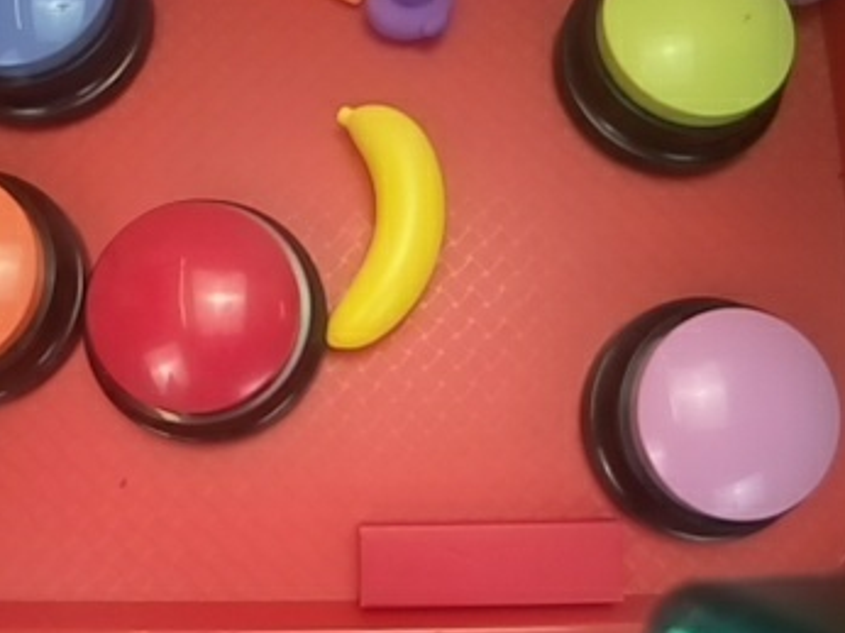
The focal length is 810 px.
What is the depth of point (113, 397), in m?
0.278
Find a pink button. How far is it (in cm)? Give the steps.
Position in the image: (733, 397)
Edge pixels: (736, 309), (736, 521)
Size in pixels = 521 − 309 = 212 px
Physical size ≈ 7.0 cm
Depth = focal length × physical size ÷ size in pixels = 810 × 7.0 ÷ 212 = 26.7 cm
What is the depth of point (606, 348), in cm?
29.0
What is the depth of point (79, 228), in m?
0.296
